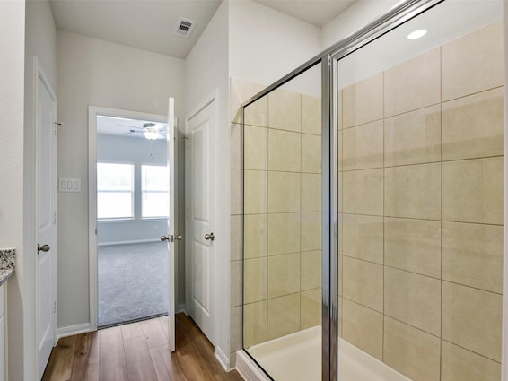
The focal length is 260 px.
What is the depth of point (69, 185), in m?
2.354
